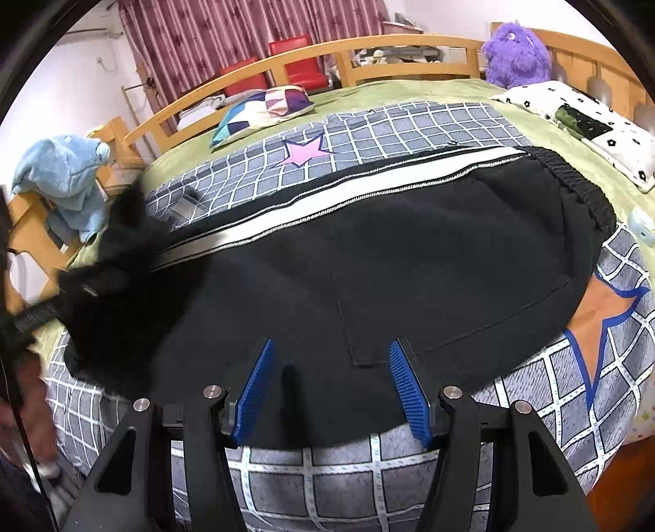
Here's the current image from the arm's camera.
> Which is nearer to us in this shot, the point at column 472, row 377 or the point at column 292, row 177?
The point at column 472, row 377
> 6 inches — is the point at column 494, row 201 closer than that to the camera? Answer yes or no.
No
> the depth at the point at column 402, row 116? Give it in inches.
About 16.0 inches
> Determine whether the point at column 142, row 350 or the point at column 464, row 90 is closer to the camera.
The point at column 142, row 350
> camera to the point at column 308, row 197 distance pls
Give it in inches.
About 10.7 inches
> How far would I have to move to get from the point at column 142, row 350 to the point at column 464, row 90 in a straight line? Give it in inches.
About 46.9 inches
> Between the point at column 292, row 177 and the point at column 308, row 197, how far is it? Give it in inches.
About 4.7 inches
